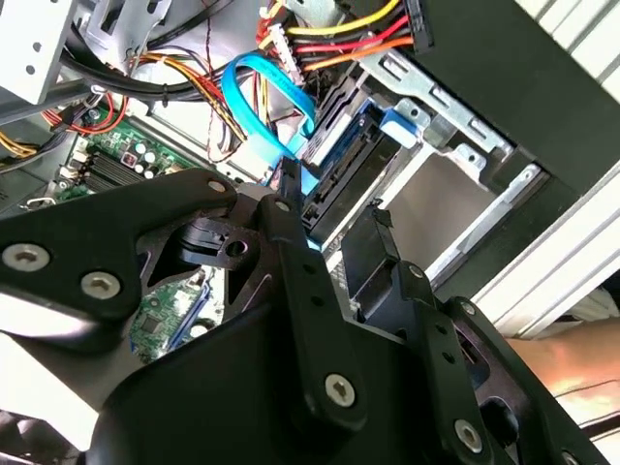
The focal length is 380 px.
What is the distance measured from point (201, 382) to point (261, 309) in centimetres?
2.3

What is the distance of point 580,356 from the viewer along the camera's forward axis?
0.41 meters

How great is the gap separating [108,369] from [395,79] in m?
0.14

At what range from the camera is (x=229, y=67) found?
0.16 m

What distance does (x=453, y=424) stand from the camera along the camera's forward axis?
68 mm

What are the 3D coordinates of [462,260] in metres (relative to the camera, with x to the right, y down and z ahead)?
(0.076, 0.015, 0.189)

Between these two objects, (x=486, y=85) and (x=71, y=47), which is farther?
(x=71, y=47)

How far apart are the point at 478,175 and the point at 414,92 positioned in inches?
2.21

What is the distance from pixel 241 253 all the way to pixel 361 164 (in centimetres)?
9.6

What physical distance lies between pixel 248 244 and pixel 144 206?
32 millimetres

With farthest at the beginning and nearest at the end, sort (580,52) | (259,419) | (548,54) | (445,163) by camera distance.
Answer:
(580,52) > (445,163) > (548,54) > (259,419)

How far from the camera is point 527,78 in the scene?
0.490 ft

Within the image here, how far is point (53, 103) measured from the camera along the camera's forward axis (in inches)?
9.50

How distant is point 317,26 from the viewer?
14.5cm

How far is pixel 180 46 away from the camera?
27.9cm

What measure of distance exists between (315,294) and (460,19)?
12.0 cm

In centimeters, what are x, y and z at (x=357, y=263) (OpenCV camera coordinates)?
(1.9, 1.2, 14.4)

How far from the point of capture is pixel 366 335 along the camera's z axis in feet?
0.29

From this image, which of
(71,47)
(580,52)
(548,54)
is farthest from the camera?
(580,52)

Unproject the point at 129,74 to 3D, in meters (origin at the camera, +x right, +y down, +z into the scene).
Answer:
(-0.119, -0.104, 0.252)

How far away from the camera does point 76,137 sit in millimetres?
318

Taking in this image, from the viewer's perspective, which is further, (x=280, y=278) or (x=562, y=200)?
(x=562, y=200)

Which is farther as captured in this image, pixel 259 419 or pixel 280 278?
pixel 280 278
